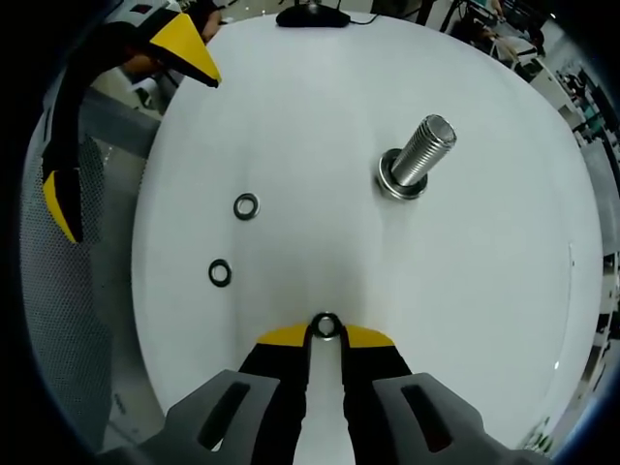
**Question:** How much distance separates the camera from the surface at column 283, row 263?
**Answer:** 12.8 cm

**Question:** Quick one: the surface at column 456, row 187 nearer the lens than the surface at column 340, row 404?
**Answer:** no

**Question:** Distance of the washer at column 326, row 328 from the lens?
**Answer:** 12.1 cm

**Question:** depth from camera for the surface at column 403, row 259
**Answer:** 12.7 cm

